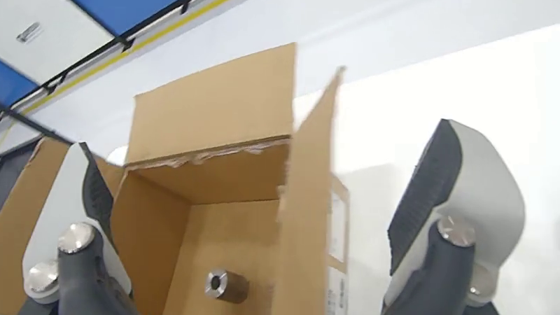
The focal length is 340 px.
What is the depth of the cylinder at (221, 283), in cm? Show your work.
Actual size ≈ 5.7 cm
Endpoints: (206, 280), (248, 291)
Size in pixels = sqrt((248 - 206)^2 + (291 - 280)^2) = 43 px
Depth = focal length * actual size / size in pixels = 340 * 5.7 / 43 = 45.1 cm
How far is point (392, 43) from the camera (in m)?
1.459
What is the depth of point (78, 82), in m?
3.342
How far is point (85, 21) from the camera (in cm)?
292.6
